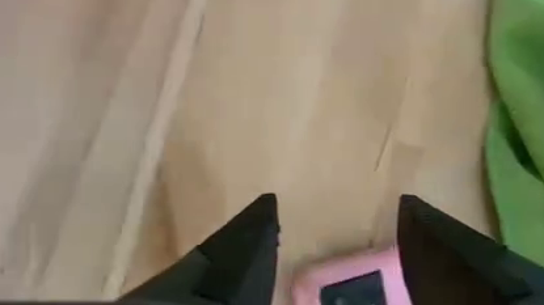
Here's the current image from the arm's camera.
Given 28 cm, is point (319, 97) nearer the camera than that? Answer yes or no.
Yes.
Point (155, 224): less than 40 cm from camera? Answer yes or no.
Yes.
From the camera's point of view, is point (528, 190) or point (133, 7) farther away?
Point (528, 190).
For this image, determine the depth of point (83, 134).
15.5 cm.
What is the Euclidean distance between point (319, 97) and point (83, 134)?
9.0 cm.
